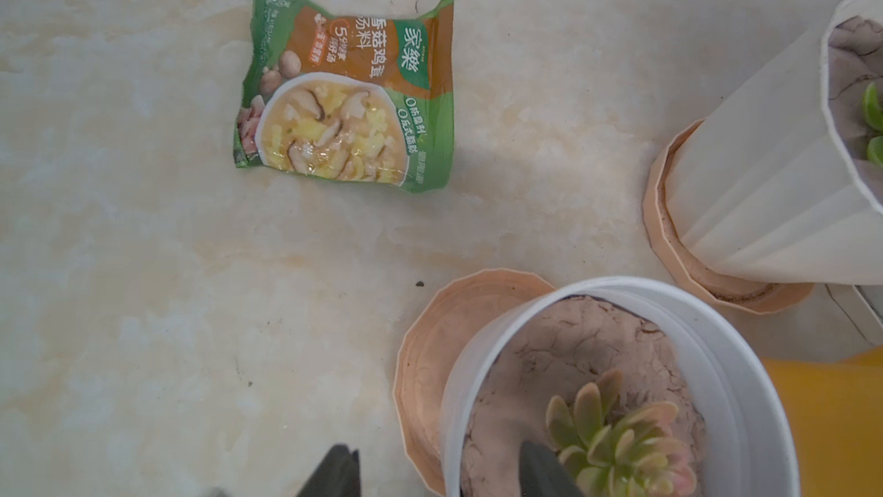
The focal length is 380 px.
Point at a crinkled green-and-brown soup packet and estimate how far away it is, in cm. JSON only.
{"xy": [344, 113], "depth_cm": 25.6}
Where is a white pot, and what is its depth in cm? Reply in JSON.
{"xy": [776, 213], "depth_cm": 18.3}
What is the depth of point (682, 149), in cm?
26.6
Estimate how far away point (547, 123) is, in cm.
28.8
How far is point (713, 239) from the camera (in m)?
0.229
